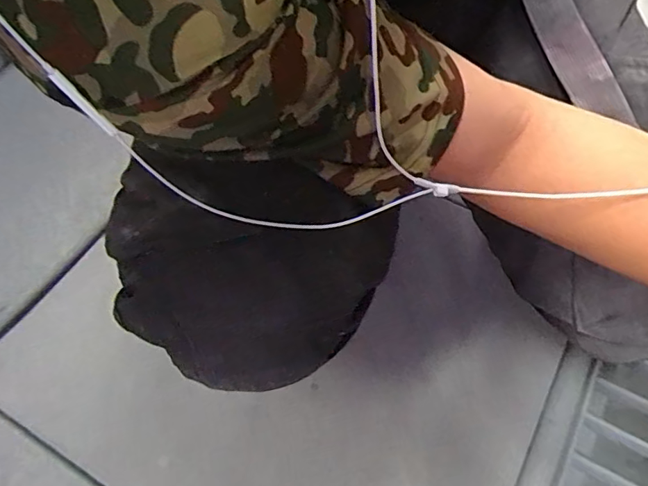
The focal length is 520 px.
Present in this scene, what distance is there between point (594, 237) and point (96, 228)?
1.962 ft

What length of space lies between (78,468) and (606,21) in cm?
64.8

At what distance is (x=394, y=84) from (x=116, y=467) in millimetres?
493

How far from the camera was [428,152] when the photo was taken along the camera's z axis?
291 mm

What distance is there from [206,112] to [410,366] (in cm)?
43.6

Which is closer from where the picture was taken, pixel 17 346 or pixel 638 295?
pixel 638 295

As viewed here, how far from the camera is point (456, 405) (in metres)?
0.577

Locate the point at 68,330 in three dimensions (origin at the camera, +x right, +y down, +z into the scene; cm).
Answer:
(-32.5, 11.2, 64.5)

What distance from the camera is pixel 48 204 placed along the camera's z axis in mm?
713

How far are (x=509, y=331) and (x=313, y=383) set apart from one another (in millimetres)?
238

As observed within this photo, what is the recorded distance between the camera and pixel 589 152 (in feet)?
1.053

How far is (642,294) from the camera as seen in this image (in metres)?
0.414

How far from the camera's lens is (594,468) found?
1.808ft

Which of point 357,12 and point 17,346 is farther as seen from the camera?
point 17,346

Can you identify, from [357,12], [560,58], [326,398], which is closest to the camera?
[357,12]

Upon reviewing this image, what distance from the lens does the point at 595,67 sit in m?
0.397

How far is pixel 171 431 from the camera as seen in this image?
1.915 ft

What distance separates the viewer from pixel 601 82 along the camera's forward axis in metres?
0.395

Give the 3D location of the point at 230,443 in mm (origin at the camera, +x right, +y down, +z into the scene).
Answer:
(-103, 222, 567)

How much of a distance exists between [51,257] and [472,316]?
0.533 m

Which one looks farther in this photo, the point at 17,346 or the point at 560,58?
the point at 17,346

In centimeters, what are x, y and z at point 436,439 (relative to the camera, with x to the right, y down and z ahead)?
(12.0, 21.0, 55.8)

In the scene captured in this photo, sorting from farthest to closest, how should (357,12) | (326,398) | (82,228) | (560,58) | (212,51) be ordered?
1. (82,228)
2. (326,398)
3. (560,58)
4. (357,12)
5. (212,51)
